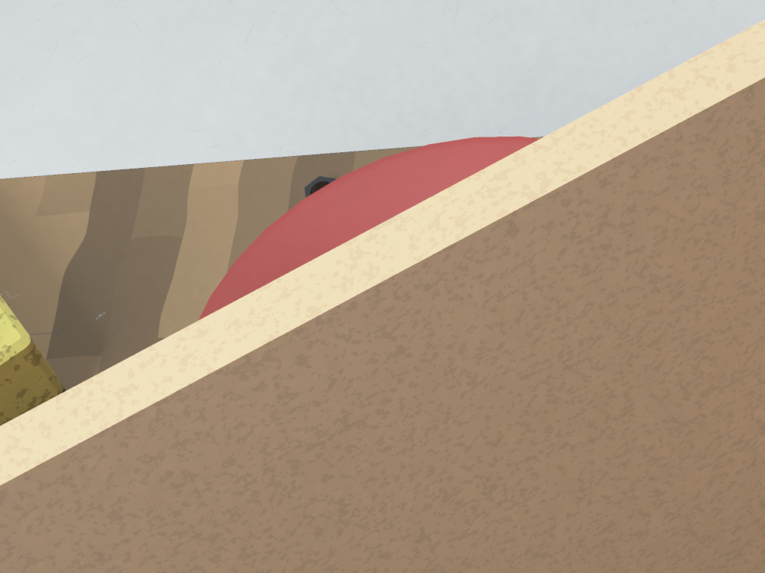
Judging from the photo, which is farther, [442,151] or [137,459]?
[442,151]

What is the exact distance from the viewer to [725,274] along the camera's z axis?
1.150 ft

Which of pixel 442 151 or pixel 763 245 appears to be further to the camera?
pixel 442 151

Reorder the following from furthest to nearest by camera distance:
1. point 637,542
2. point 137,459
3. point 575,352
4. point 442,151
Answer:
point 442,151 → point 637,542 → point 575,352 → point 137,459

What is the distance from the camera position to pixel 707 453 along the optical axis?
0.383 meters

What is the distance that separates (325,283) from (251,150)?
138.6 centimetres

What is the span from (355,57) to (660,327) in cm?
139.0

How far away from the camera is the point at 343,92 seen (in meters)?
1.710

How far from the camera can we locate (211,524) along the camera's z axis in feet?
1.115

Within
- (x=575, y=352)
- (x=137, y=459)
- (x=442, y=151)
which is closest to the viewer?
(x=137, y=459)

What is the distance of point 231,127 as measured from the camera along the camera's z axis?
1.719 meters

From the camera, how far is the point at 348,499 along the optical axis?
35.0cm

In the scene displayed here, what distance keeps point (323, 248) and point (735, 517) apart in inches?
8.69

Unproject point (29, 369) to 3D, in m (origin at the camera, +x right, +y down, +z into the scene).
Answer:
(-0.095, 0.022, 0.589)

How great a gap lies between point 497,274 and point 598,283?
0.020 metres

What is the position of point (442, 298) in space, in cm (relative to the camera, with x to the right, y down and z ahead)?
(0.9, 0.2, 32.6)

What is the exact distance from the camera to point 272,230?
1.974 feet

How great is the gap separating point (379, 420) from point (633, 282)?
45 mm

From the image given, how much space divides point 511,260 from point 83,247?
33.5cm

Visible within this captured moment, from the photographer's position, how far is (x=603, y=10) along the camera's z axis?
1689 mm

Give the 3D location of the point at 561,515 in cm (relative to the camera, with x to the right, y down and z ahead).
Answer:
(3.1, 3.9, 37.8)

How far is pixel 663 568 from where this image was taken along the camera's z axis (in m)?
0.403
